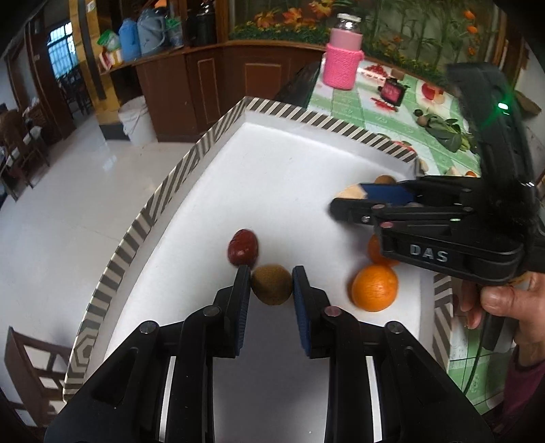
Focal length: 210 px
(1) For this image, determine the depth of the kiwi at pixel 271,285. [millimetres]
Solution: 114mm
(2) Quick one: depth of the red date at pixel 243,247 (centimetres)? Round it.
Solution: 13cm
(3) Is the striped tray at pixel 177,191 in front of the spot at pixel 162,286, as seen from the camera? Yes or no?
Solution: No
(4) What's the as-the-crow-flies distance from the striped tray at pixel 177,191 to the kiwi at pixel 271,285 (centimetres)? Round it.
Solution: 10cm
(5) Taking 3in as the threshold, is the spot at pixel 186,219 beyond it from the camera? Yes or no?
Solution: Yes
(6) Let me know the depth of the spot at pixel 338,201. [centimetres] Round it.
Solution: 16cm
